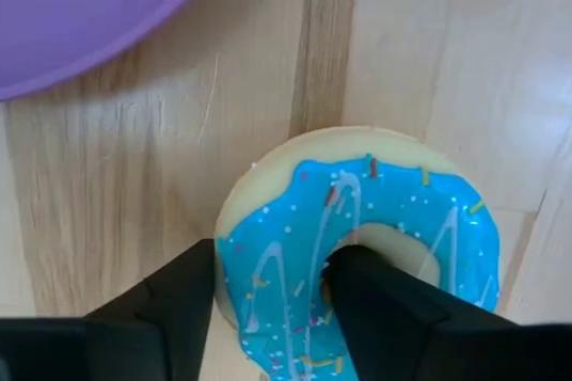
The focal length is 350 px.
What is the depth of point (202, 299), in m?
0.086
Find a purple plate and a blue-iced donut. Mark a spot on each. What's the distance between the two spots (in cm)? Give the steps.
Purple plate: pixel (11, 46), depth ≈ 9.0 cm
Blue-iced donut: pixel (350, 176), depth ≈ 8.3 cm
Gap across the image ≈ 9.3 cm
Depth gap = 9.0 − 8.3 = 0.7 cm
Total distance = √(gap across the image² + depth gap²) = √(9.3² + 0.7²) = 9.3 cm
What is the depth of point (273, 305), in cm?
9.1
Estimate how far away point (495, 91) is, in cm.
10.7
